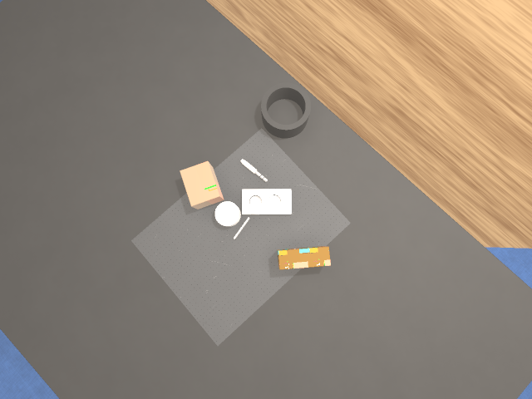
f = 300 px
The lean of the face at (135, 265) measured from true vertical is 90 degrees.
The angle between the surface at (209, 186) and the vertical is 90 degrees.
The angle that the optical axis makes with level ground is 82 degrees.
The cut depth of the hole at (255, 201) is 1 cm.
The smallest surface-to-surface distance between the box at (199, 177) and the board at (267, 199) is 4 cm.
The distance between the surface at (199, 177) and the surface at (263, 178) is 13 cm.
